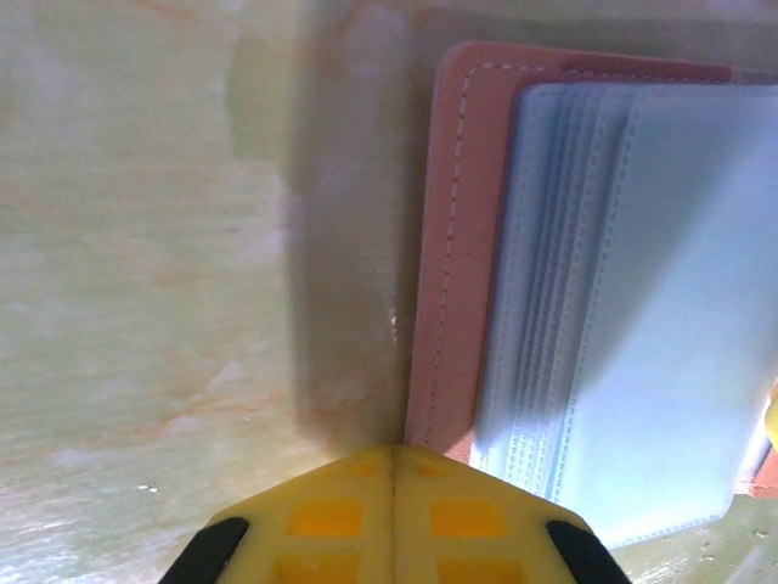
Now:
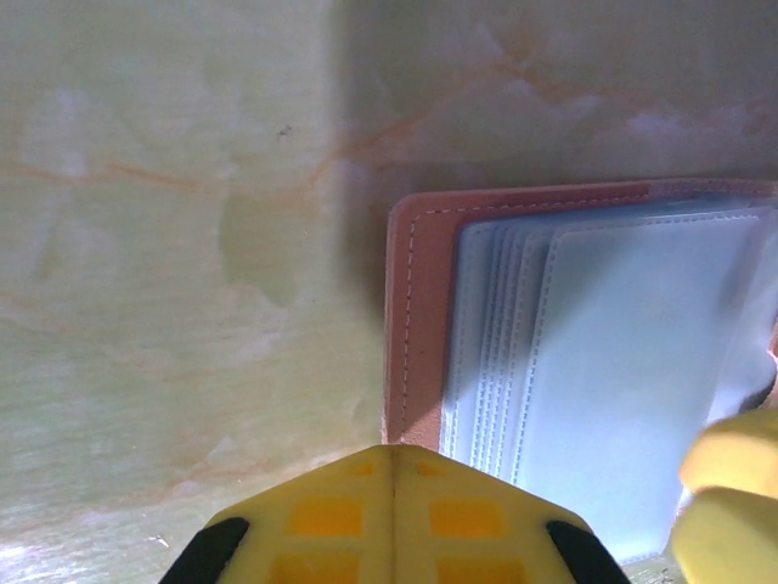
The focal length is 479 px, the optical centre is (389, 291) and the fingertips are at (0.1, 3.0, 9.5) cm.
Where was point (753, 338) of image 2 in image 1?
out of view
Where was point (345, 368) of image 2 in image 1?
[375, 281]
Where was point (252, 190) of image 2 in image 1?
[266, 33]
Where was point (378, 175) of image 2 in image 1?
[419, 32]
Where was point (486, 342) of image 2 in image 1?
[544, 242]
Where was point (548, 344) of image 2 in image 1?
[619, 250]
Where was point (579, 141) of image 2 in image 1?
[652, 10]
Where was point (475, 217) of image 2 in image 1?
[540, 79]
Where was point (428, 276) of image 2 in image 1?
[480, 152]
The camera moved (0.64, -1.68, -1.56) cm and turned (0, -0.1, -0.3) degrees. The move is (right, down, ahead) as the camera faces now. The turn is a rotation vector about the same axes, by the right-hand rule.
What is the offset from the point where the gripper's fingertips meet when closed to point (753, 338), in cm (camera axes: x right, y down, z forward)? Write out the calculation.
Match in image 1: out of view, so can't triangulate
Depth by eye ≈ 11.7 cm
Right of the camera = (x - centre x) · depth / focal length = (753 - 389) · 11.7 / 479 = 8.9 cm
Down from the camera = (y - centre y) · depth / focal length = (338 - 291) · 11.7 / 479 = 1.1 cm
Offset = (right, down, depth) - fingertips = (8.9, 1.1, 11.7) - (0.1, 3.0, 9.5) = (8.8, -1.9, 2.2) cm
Between the fingers? no
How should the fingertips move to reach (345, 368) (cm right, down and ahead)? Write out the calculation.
Match in image 1: (375, 281)
Lens distortion: small
Without the rotation = (375, 281) rotated by (0, 0.1, 0.3) degrees = (376, 281)
Shift in y = 281 - 368 = -87 px
Pixels from centre = 281 - 291 = -10 px
Depth = (focal length · move down - pixels from centre · move ahead) / shift = (479 · (-1.68) - (-10) · (-1.56)) / (-87) = (-804.72 - 15.6) / (-87) = -820.32 / (-87) = 9.4 cm
Right of the camera = (x - centre x) · depth / focal length = (345 - 389) · 9.4 / 479 = -0.9 cm
Down from the camera = (y - centre y) · depth / focal length = (368 - 291) · 9.4 / 479 = 1.5 cm
Offset = (right, down, depth) - fingertips = (-0.9, 1.5, 9.4) - (0.1, 3.0, 9.5) = (-1.0, -1.5, -0.1) cm
Between the fingers? maybe
